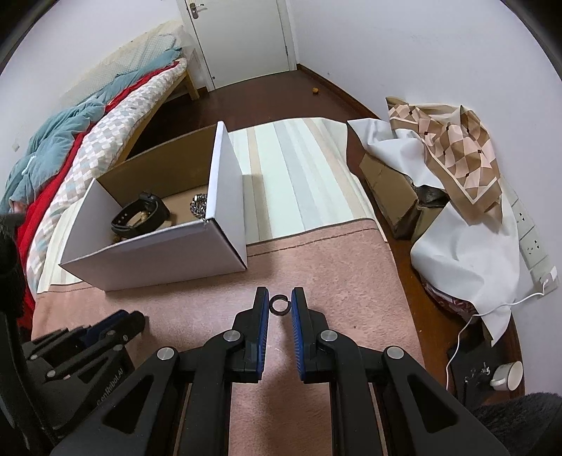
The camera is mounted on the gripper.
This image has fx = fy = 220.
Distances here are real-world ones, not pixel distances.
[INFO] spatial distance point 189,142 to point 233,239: 119 millimeters
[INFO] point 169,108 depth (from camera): 1714 millimeters
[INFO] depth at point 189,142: 187 millimeters
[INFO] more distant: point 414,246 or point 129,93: point 129,93
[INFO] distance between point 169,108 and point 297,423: 2450 millimeters
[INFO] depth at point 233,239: 148 millimeters
